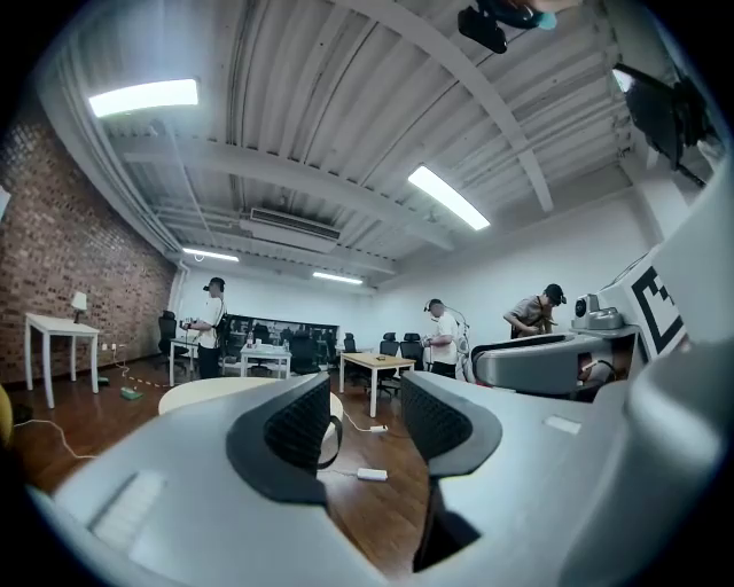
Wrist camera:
Operator: The surface at column 304, row 342 or the surface at column 295, row 274, which one's closer?
(A) the surface at column 304, row 342
(B) the surface at column 295, row 274
Robot: A
Operator: how far away is the surface at column 284, row 349 from the camera in this shot
(A) 3.69 meters
(B) 2.61 meters
Robot: B
Operator: Looking at this photo, what's the depth of the surface at column 457, row 290?
(A) 3.00 meters
(B) 14.05 meters
(C) 30.39 meters
(D) 6.50 meters
Robot: A
Operator: Which of the surface at column 294, row 210 and the surface at column 348, row 243 is at the greater distance from the camera?
(A) the surface at column 294, row 210
(B) the surface at column 348, row 243
Robot: B
Operator: What depth would a depth sensor at the camera report for the surface at column 470, row 260?
(A) 1.95 meters
(B) 2.79 meters
(C) 0.95 meters
(D) 1.36 meters
Robot: B
Operator: What's the 3D distance the surface at column 457, row 290 to the surface at column 304, row 342?
(A) 3.19 meters
(B) 1.67 meters
Robot: A
